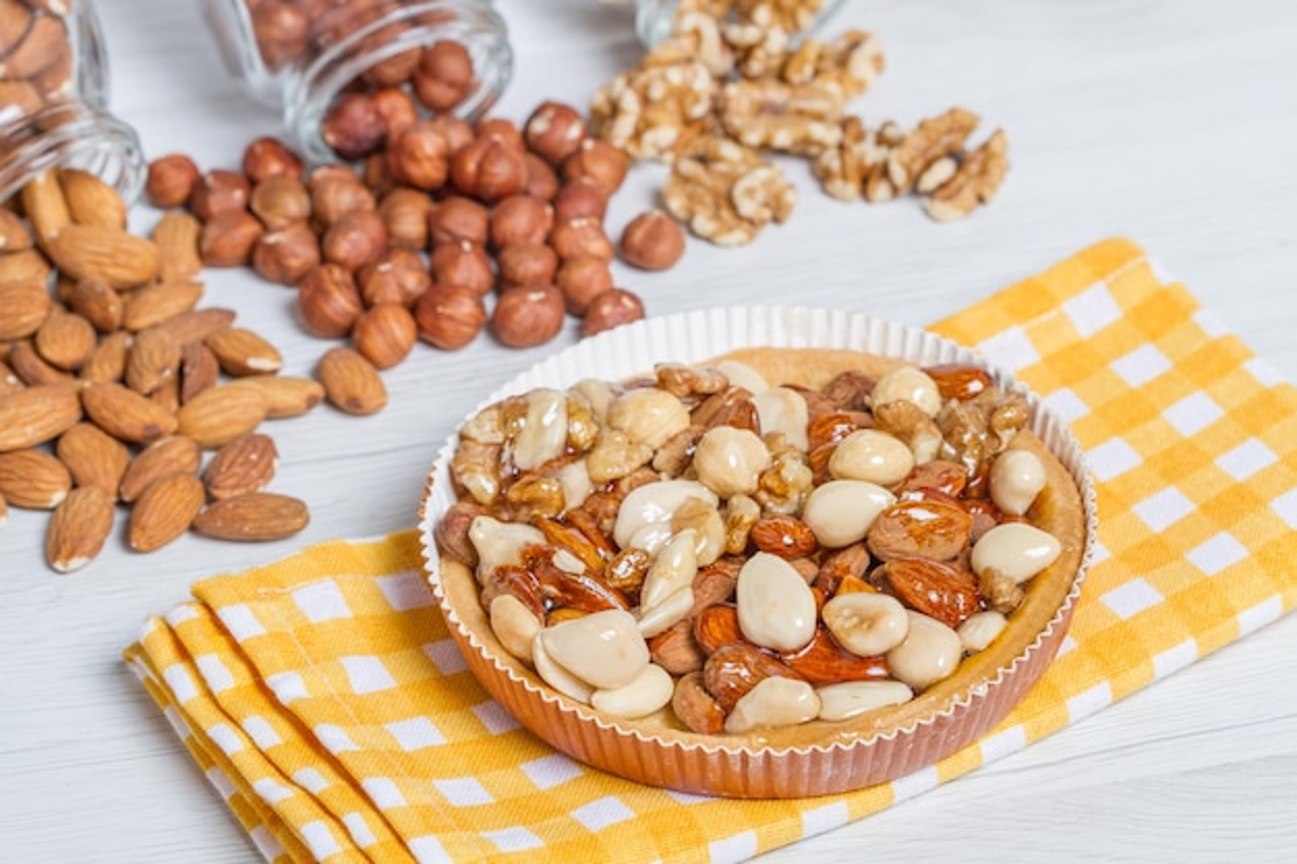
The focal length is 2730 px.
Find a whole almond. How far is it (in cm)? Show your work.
Location: (104, 255)
Opposite edges: (46, 243), (158, 264)
Span in the image = √((158 − 46)² + (264 − 243)²) = 114 px
Actual span ≈ 2.6 cm
Distance from the camera = focal length × actual span / span in the image = 2730 × 2.6 / 114 = 62.3 cm
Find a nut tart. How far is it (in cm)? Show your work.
Location: (763, 564)
Opposite edges: (434, 577), (1086, 552)
Span in the image = √((1086 − 434)² + (577 − 552)²) = 652 px
Actual span ≈ 11.9 cm
Distance from the camera = focal length × actual span / span in the image = 2730 × 11.9 / 652 = 49.8 cm
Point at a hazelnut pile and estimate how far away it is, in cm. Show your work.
Location: (431, 231)
Opposite edges: (150, 202), (680, 243)
Span in the image = √((680 − 150)² + (243 − 202)²) = 532 px
Actual span ≈ 12.7 cm
Distance from the camera = focal length × actual span / span in the image = 2730 × 12.7 / 532 = 65.2 cm
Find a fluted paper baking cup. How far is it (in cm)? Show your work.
Location: (761, 749)
Opposite edges: (419, 525), (1059, 643)
Span in the image = √((1059 − 419)² + (643 − 525)²) = 651 px
Actual span ≈ 11.6 cm
Distance from the camera = focal length × actual span / span in the image = 2730 × 11.6 / 651 = 48.6 cm
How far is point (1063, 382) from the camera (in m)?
0.589
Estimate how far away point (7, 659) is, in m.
0.550
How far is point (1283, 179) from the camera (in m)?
0.672
